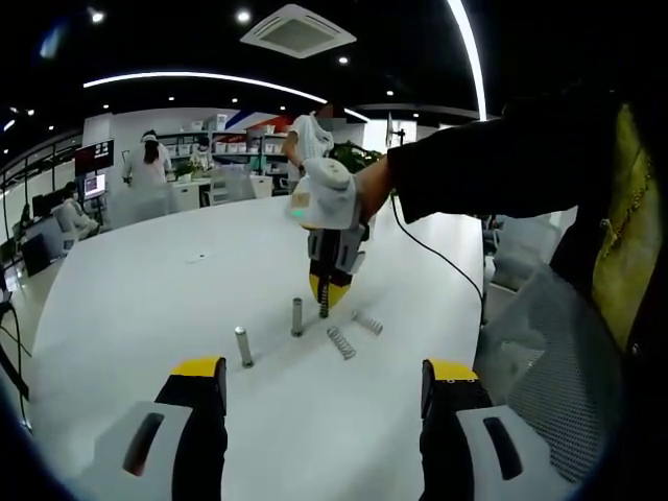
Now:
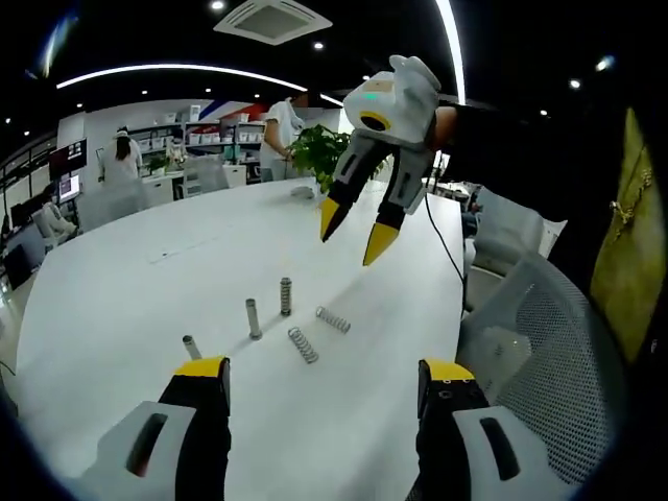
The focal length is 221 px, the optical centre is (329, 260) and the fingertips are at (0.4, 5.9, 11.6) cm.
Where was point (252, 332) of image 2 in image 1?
[293, 329]
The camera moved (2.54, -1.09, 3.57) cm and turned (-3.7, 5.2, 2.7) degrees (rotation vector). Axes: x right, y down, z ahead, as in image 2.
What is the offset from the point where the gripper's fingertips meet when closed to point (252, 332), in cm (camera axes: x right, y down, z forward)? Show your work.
Same point in image 1: (293, 329)
Lens distortion: too large to triangulate
Estimated depth ≈ 25.3 cm
Right of the camera ≈ -9.6 cm
Down from the camera ≈ 9.0 cm
Offset = (right, down, depth) - fingertips = (-9.6, 9.0, 25.3) - (0.4, 5.9, 11.6) = (-10.0, 3.1, 13.7) cm
If I closed now, would that point be between the fingertips? no
